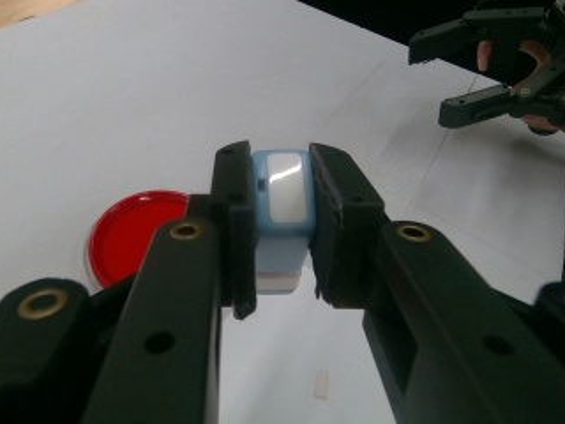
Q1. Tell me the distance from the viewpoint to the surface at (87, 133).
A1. 26.8 cm

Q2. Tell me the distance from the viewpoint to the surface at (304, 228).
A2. 10.1 cm

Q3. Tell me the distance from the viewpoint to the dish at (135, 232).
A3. 21.2 cm

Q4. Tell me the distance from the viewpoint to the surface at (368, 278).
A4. 9.1 cm

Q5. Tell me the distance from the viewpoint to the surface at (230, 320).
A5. 20.5 cm

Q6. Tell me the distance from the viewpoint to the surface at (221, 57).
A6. 36.9 cm

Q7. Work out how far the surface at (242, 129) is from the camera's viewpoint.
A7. 30.7 cm

